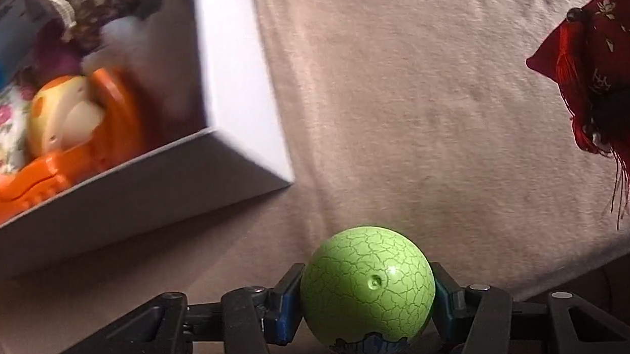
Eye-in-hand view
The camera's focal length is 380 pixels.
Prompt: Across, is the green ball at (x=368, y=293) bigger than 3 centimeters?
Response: Yes.

